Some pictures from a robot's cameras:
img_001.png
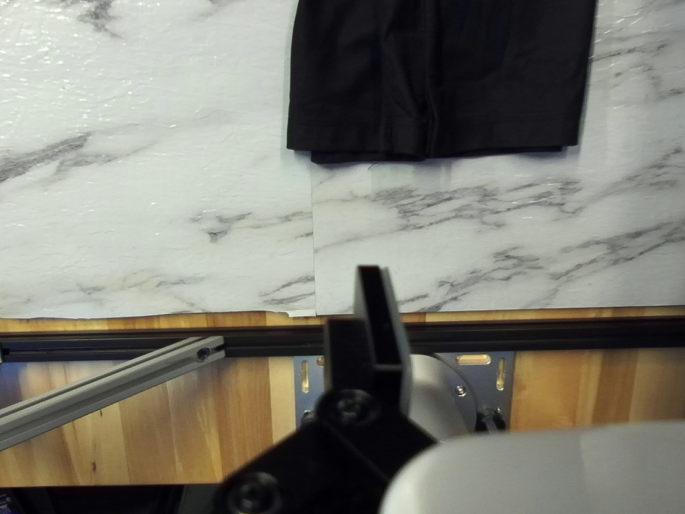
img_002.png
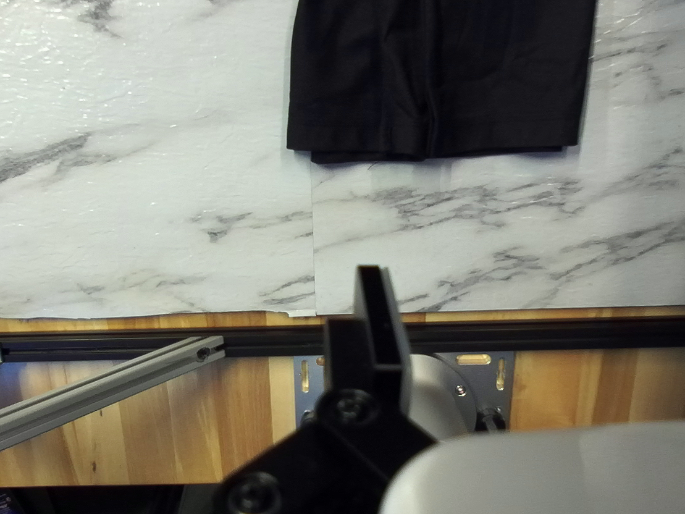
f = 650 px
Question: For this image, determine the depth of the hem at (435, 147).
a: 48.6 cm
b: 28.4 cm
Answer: a

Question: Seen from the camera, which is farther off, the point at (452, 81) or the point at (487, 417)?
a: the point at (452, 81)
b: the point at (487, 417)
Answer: b

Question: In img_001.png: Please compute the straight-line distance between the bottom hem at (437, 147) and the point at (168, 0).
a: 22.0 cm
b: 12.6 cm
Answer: a

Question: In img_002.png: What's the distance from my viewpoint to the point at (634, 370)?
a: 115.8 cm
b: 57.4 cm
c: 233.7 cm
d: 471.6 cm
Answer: b

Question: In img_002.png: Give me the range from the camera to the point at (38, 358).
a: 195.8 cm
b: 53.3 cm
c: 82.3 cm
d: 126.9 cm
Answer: b

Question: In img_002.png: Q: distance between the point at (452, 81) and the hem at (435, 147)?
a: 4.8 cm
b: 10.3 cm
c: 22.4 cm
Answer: a

